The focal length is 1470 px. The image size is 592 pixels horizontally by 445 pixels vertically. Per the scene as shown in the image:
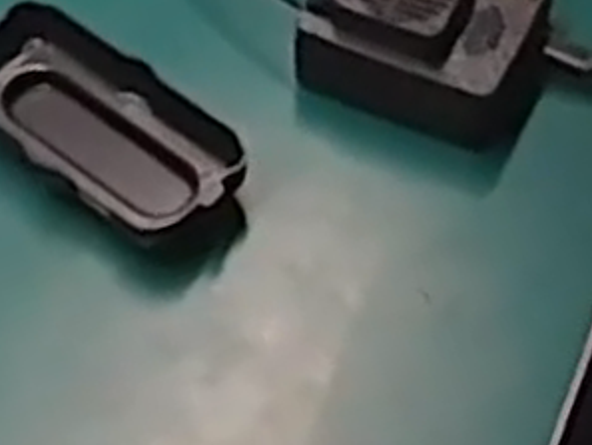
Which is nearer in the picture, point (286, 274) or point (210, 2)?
point (286, 274)

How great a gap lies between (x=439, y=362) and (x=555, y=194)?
80 millimetres

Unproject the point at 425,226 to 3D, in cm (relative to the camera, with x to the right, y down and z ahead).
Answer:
(4.5, 0.1, 51.5)

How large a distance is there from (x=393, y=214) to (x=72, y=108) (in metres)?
0.12

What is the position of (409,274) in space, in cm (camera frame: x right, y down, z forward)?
(3.9, 1.8, 50.4)

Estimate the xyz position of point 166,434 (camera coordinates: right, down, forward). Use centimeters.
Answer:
(-4.2, 6.9, 47.5)

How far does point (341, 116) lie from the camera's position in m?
0.55

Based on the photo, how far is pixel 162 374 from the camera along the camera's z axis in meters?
0.49

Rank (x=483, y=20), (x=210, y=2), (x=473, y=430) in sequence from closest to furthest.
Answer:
(x=473, y=430)
(x=483, y=20)
(x=210, y=2)

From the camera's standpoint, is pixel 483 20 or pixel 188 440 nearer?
pixel 188 440

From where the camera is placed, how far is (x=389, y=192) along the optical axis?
0.52 m

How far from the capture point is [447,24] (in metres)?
0.51

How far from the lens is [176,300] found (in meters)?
0.50

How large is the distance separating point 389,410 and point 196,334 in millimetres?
71

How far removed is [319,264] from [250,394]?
5.6cm

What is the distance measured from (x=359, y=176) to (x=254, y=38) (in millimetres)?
77

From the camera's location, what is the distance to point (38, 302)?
50.1 centimetres

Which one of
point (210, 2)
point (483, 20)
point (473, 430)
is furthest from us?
point (210, 2)

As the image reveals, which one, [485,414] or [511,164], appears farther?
[511,164]

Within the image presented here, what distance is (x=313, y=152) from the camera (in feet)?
1.76

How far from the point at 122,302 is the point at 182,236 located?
0.03 meters

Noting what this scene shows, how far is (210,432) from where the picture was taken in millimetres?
473

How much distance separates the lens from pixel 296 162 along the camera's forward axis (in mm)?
535
